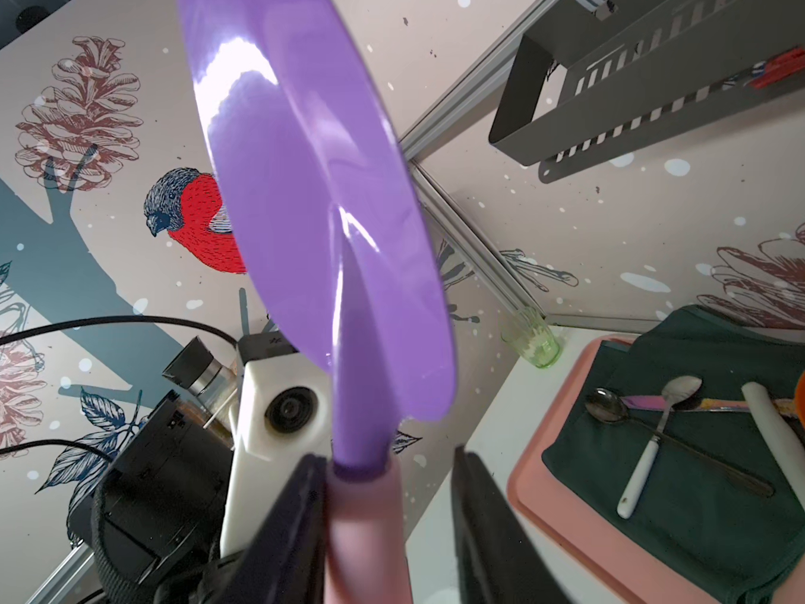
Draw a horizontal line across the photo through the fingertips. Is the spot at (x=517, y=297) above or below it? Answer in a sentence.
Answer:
The spot at (x=517, y=297) appears above the fingertips in the photo.
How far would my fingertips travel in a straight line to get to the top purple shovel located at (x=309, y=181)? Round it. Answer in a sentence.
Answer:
The fingertips are 3 inches from the top purple shovel located at (x=309, y=181).
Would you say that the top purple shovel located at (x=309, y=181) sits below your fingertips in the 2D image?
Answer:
No.
